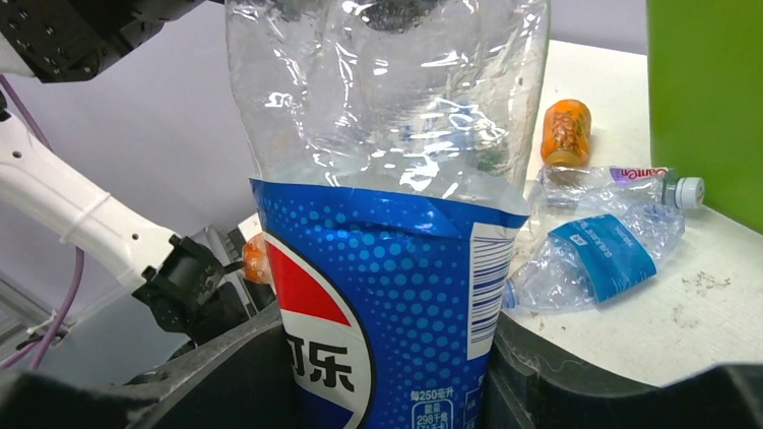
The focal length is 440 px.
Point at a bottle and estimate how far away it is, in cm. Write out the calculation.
Pixel: (605, 251)
Opposite edges: (579, 220), (606, 299)
Apparent size = √((606 − 579)² + (299 − 220)²) = 83 px
Physical size ≈ 8.6 cm
Depth = focal length × physical size / apparent size = 440 × 8.6 / 83 = 45.6 cm
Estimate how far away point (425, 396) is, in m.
0.079
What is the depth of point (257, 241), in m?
0.630
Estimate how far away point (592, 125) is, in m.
0.635
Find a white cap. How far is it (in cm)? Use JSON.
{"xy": [692, 185], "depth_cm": 44.1}
